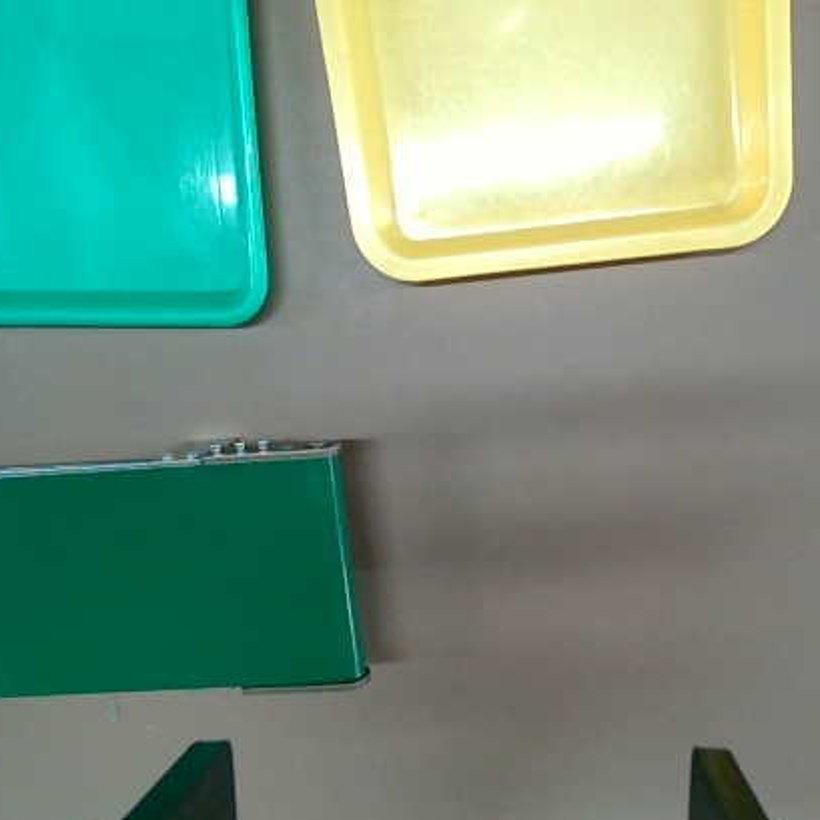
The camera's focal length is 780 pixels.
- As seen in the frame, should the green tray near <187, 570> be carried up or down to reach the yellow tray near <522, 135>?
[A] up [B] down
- [A]
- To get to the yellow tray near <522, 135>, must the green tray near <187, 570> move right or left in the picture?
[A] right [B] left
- [A]
